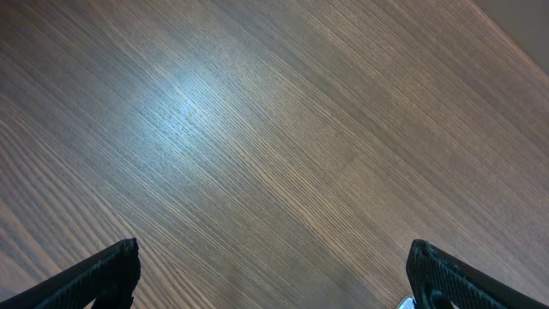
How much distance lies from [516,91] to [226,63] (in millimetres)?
385

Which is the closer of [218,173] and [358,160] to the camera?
[218,173]

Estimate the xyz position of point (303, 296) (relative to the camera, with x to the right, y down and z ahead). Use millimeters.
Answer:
(29, 147, 289)

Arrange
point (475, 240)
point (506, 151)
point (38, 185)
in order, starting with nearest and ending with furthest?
1. point (38, 185)
2. point (475, 240)
3. point (506, 151)

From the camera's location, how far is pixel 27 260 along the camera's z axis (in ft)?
0.842

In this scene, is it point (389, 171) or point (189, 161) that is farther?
point (389, 171)

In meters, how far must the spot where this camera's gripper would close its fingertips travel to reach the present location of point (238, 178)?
0.206

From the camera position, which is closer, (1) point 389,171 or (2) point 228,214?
(2) point 228,214

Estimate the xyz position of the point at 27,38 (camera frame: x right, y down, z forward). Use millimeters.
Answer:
(-258, -122, 287)

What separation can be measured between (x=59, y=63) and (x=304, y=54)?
0.265 metres

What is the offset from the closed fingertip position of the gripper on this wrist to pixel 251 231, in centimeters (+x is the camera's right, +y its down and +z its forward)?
(-2.4, 4.6, 19.6)

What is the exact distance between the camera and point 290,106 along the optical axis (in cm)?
31.9

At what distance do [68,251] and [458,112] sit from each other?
1.521 ft

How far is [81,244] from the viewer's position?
265mm

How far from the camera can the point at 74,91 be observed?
286 mm

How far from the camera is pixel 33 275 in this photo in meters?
0.255

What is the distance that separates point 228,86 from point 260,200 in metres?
0.131

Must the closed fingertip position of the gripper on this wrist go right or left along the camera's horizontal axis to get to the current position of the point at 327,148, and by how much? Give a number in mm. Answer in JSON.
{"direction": "right", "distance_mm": 60}

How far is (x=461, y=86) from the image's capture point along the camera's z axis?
360 mm

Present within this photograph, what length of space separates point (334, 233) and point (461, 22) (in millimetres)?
333

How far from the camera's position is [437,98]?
0.351 meters

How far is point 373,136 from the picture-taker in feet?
1.080

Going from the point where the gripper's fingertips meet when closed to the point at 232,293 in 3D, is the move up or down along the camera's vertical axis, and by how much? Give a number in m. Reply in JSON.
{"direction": "down", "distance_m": 0.106}

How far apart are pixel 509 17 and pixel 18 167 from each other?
595mm

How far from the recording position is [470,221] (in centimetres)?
33.2

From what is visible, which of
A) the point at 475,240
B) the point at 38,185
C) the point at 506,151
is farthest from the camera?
the point at 506,151

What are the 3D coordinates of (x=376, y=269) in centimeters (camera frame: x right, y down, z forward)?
(11.1, 12.6, 30.5)
